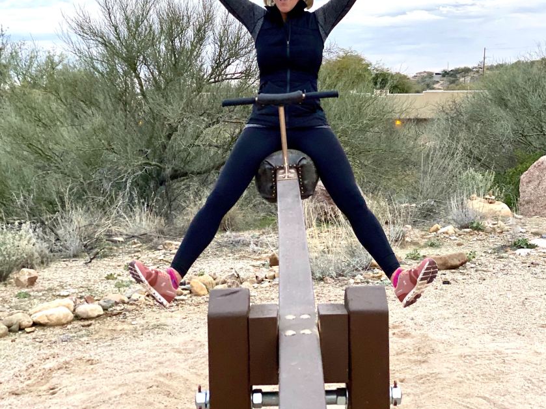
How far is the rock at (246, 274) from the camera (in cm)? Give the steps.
Edge pixels: (235, 275), (255, 275)
Actual size ≈ 19.0 cm
Size in pixels = 255 − 235 = 20 px
Focal length ≈ 670 px
Depth = focal length × actual size ÷ size in pixels = 670 × 19.0 ÷ 20 = 636.5 cm
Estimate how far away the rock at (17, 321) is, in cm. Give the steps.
Edge pixels: (4, 325), (30, 316)
Actual size ≈ 19.7 cm
Size in pixels = √((30 − 4)² + (325 − 316)²) = 28 px
Depth = focal length × actual size ÷ size in pixels = 670 × 19.7 ÷ 28 = 471.4 cm
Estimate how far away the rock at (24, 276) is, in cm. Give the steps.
Edge pixels: (14, 278), (38, 278)
Actual size ≈ 21.2 cm
Size in pixels = 38 − 14 = 24 px
Depth = focal length × actual size ÷ size in pixels = 670 × 21.2 ÷ 24 = 591.8 cm
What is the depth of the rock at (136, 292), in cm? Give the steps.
Edge pixels: (125, 292), (146, 292)
Actual size ≈ 17.3 cm
Size in pixels = 146 − 125 = 21 px
Depth = focal length × actual size ÷ size in pixels = 670 × 17.3 ÷ 21 = 552.0 cm
